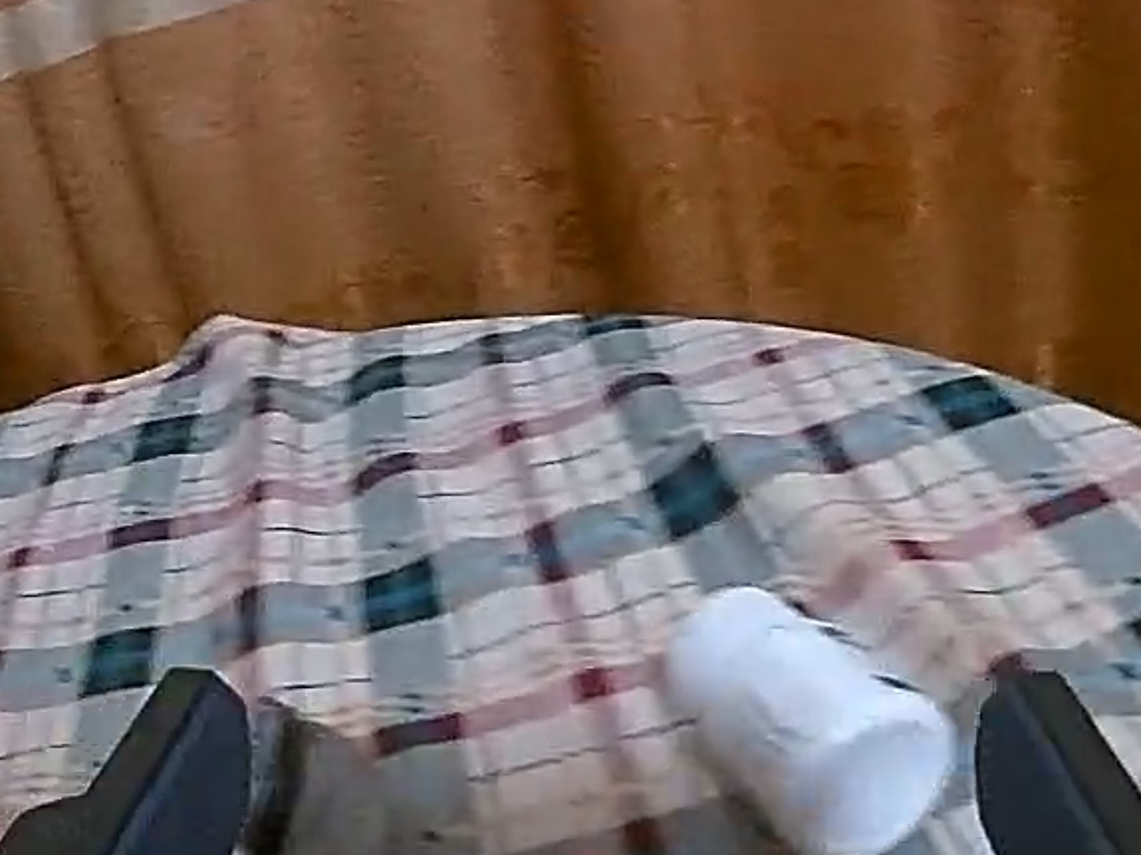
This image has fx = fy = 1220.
If this photo were printed on thin paper and viewed from the printed side, on which side would the white bottle at [814, 727] be: left or right?
Right.

Suppose a fan blew on the white bottle at [814, 727] from the side that faces away from the centre of the picture. Which way would it get pushed, left or right?
Left.

